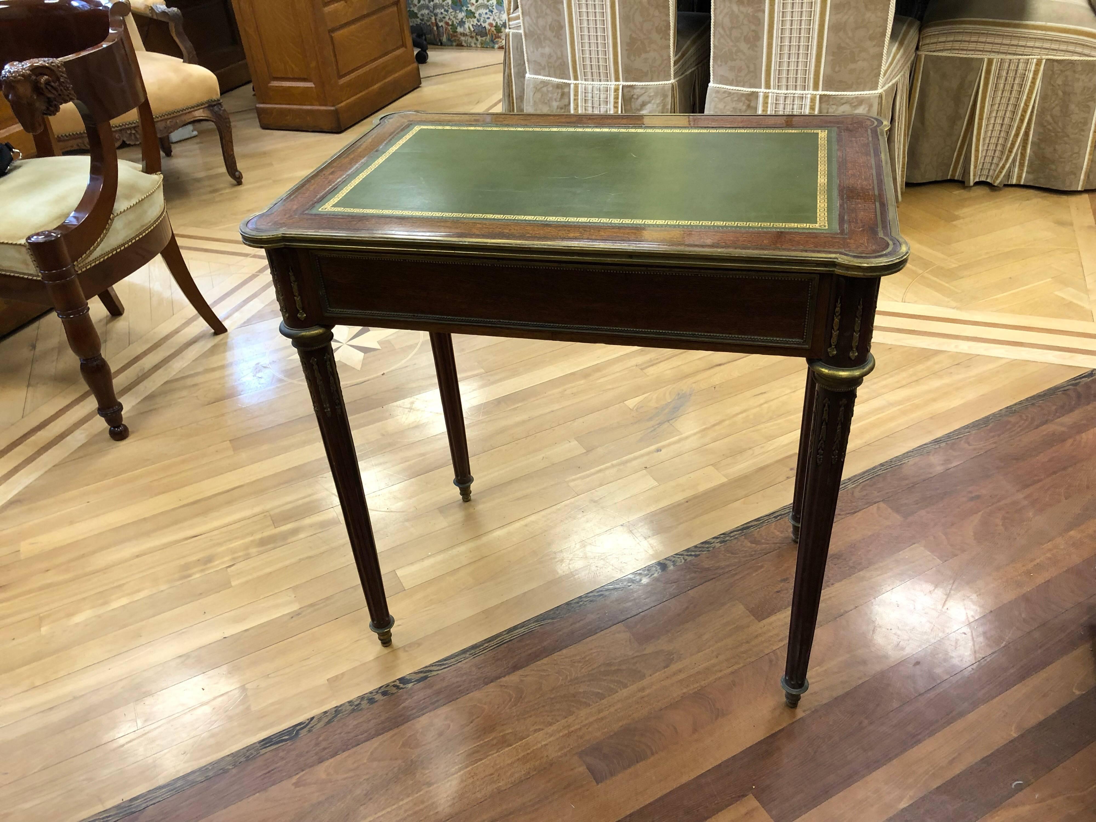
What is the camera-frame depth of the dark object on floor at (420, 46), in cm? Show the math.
Edges: (416, 23), (423, 63)
Actual size across the view ≈ 26.1 cm
Size in pixels = √((423 - 416)² + (63 - 23)²) = 41 px
Focal length ≈ 810 px
Depth = focal length × actual size / size in pixels = 810 × 26.1 / 41 = 515.6 cm
